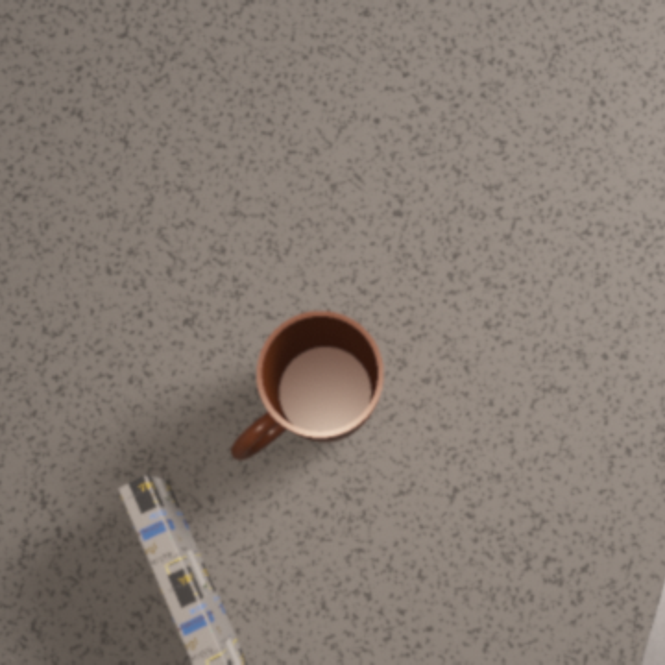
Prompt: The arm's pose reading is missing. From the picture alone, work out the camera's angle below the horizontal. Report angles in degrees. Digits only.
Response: 80

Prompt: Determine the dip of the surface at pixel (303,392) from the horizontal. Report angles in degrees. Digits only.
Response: 0

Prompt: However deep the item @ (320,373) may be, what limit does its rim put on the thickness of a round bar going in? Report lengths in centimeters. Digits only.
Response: 6.7

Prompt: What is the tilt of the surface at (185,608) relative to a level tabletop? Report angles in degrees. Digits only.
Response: 0

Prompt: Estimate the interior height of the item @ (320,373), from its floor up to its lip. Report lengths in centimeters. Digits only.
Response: 9.1

